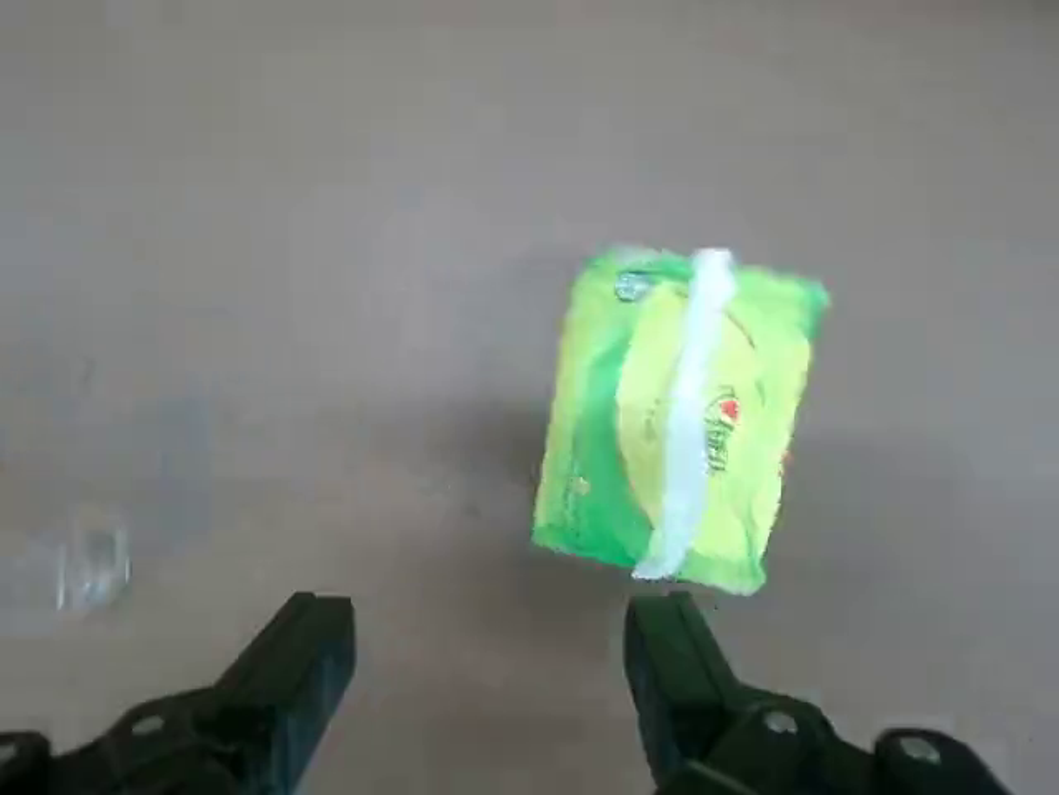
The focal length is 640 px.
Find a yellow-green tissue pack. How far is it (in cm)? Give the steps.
Position in the image: (685, 351)
Opposite edges: (636, 577), (710, 249)
Size in pixels = sqrt((710 - 636)**2 + (577 - 249)**2) = 336 px
Actual size ~ 12.8 cm
Depth = focal length * actual size / size in pixels = 640 * 12.8 / 336 = 24.4 cm
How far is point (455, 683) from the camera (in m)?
0.32
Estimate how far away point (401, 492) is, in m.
0.32
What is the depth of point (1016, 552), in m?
0.31
